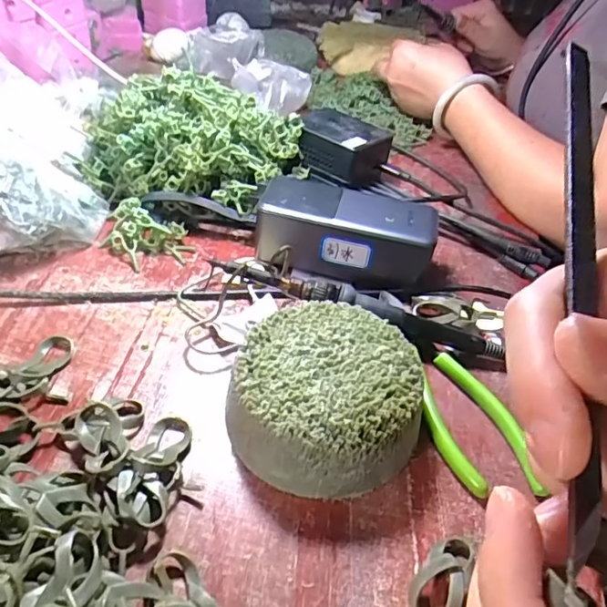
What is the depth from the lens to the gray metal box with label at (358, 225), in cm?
40.8
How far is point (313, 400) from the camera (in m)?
0.279
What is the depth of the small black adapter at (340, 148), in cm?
48.5
